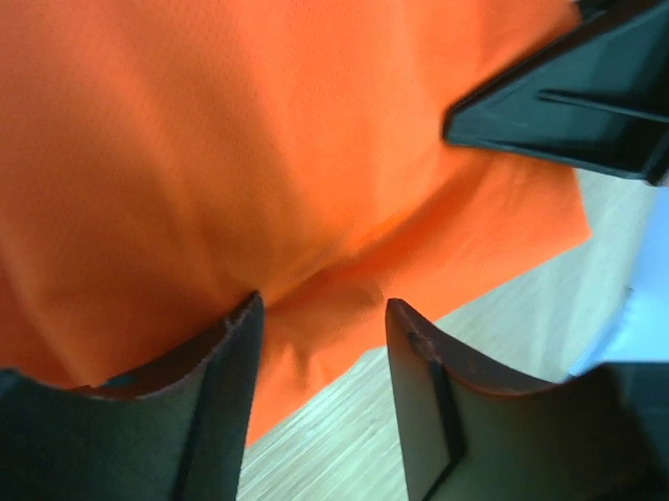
**need distance pixel (297, 156) to pixel (360, 284)
Measure in millimetres.**
63 mm.

**In this photo, does pixel (629, 37) lie less than 60 mm from the point the shot was taken from?**
Nope.

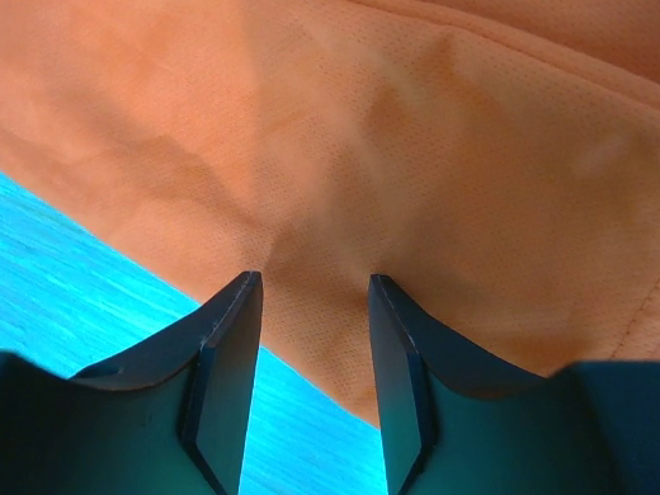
**need distance pixel (189, 392) to pixel (108, 215)
Measure in millimetres.**
137 mm.

**In this photo, does pixel (402, 221) lie less than 100 mm from the point the shot was taken from?**
Nope.

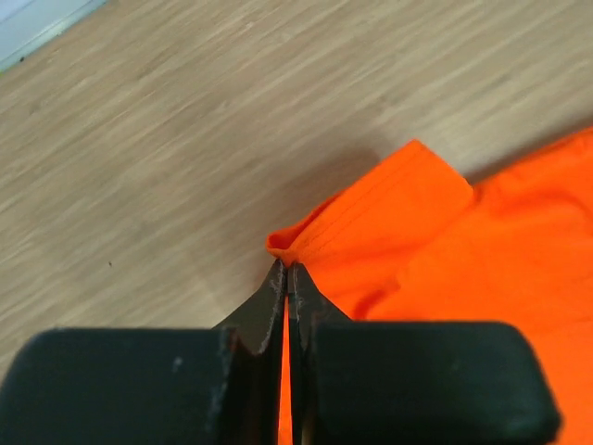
**need distance pixel (177, 200) to pixel (23, 313)
Measure in millimetres.**
152 mm.

**In this photo, does pixel (236, 16) lie less than 100 mm from the point the shot was taken from?**
Nope.

